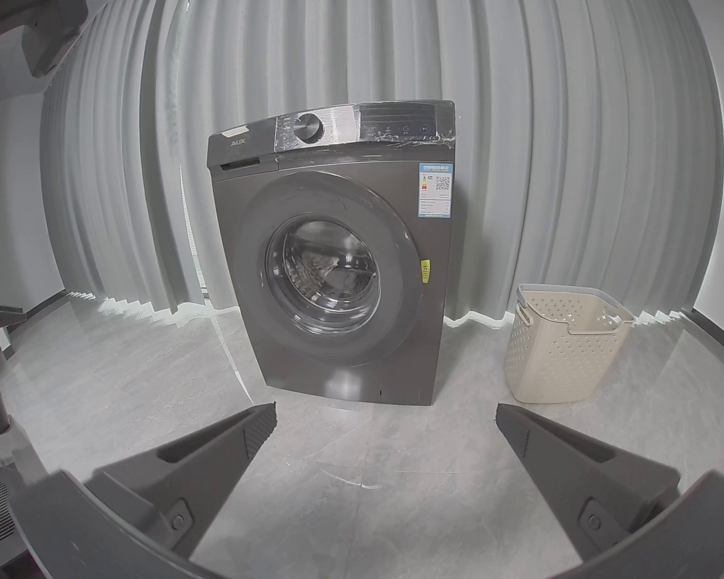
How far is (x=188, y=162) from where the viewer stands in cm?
102.0

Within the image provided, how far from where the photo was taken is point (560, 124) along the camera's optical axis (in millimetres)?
666

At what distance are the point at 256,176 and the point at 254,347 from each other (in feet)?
1.73

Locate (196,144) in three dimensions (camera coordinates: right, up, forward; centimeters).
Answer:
(-90.5, 77.1, 100.0)

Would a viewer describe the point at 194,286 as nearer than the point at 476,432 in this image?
No

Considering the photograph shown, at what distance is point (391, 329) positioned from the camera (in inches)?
22.94

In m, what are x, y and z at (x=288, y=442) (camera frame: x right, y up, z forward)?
(-0.227, -0.460, 0.626)

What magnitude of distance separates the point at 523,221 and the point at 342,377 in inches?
39.48

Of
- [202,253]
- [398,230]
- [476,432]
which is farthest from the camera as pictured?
[202,253]

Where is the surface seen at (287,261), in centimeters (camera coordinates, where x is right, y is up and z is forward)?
(-20.0, 7.5, 62.1)

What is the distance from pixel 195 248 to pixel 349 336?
120.9 cm

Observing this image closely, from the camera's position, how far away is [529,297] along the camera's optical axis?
2.394 feet

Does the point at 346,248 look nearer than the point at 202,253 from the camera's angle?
Yes

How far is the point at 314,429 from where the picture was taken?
669mm

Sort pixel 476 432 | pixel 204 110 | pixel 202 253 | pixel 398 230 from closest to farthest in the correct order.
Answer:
pixel 398 230, pixel 476 432, pixel 204 110, pixel 202 253

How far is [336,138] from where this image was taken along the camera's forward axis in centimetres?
42.4

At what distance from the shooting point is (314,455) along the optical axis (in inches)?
23.07

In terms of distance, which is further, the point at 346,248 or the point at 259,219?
the point at 346,248

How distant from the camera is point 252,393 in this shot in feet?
2.65

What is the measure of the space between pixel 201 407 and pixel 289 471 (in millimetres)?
443

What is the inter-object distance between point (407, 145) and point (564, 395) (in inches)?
35.42

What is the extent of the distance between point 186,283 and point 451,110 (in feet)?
5.45

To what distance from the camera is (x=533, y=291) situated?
2.360 ft
